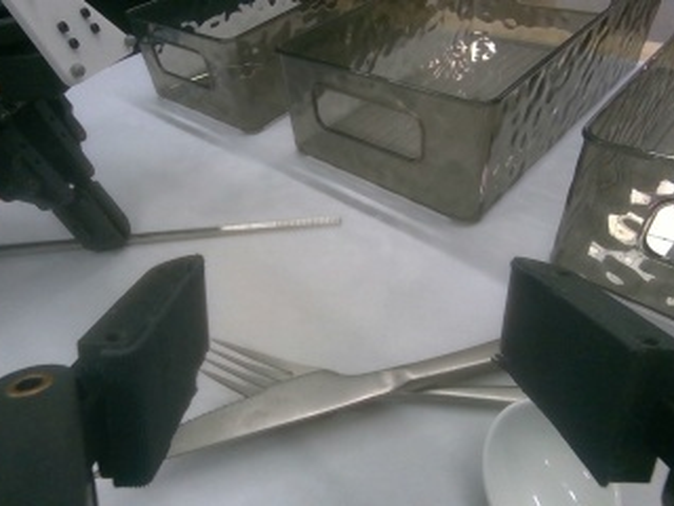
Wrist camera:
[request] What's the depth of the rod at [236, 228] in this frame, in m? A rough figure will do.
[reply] It's roughly 0.29 m from the lens.
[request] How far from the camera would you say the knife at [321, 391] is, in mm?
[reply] Estimated at 189 mm.
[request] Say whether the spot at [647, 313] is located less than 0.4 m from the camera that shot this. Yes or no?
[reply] Yes.
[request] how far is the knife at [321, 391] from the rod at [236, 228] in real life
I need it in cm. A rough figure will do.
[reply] ~14 cm
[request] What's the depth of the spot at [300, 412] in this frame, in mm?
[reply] Somewhere near 183 mm.
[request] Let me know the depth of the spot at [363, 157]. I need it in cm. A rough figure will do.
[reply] Its depth is about 29 cm.
